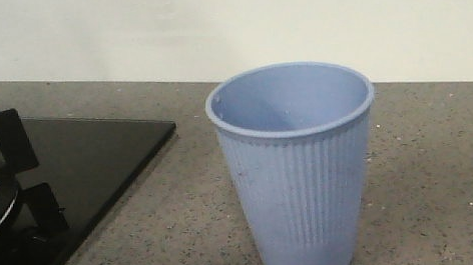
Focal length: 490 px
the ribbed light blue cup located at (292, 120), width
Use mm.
67 mm

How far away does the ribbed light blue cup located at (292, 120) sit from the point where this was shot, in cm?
27.4 cm

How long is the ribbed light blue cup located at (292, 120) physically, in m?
0.116 m

